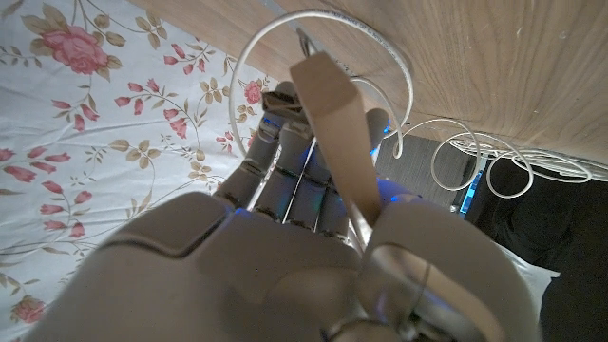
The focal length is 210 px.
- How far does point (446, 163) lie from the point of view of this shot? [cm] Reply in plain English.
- 173.3 cm, roughly.
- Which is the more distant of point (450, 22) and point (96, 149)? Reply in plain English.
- point (96, 149)
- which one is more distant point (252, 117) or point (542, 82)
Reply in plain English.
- Point (252, 117), it's more distant.
